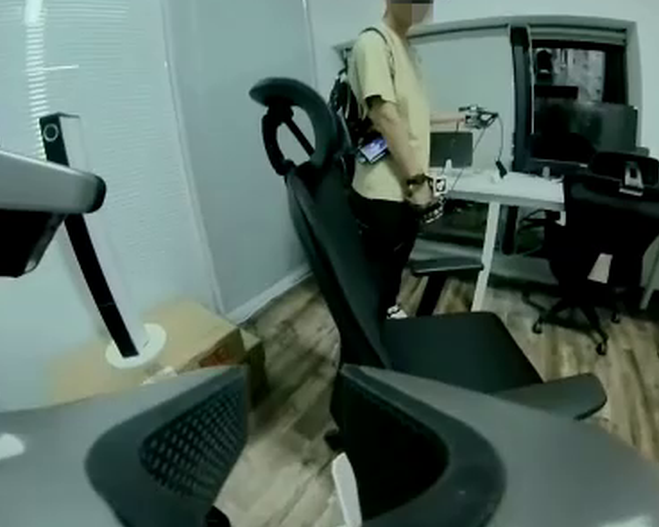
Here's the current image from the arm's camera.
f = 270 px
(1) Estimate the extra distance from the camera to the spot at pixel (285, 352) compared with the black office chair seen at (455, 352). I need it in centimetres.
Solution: 64.7
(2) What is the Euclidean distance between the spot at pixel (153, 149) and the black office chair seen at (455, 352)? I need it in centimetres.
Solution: 139.9
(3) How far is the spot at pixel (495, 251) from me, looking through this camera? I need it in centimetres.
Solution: 218.0
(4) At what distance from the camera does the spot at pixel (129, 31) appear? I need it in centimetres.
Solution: 71.6
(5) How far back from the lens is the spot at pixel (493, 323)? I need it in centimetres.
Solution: 87.8
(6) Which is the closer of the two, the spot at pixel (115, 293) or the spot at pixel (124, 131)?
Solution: spot at pixel (115, 293)
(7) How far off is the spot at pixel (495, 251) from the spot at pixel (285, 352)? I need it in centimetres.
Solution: 189.6
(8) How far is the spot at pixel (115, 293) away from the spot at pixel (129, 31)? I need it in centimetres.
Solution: 110.1
